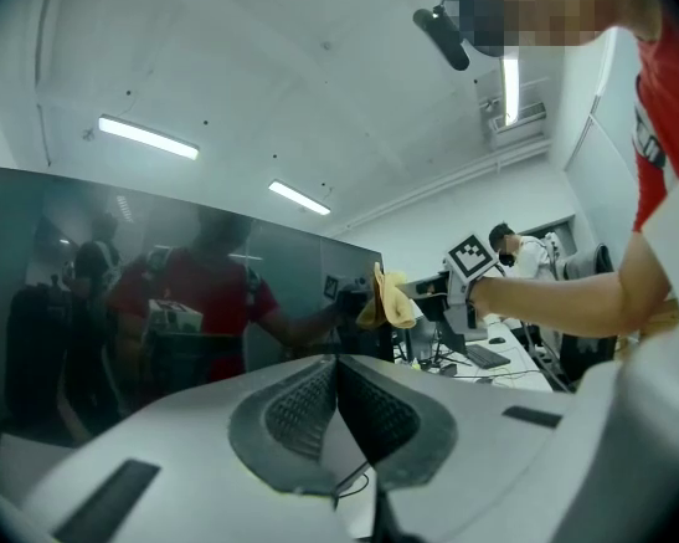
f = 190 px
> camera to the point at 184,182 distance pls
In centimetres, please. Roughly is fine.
around 230 cm
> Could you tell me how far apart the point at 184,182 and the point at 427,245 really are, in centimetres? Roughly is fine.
around 420 cm
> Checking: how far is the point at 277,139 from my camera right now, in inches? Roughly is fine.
around 86 in
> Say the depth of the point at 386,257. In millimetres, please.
around 3404 mm
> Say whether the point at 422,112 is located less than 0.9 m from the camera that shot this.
no
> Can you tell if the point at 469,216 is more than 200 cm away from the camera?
yes
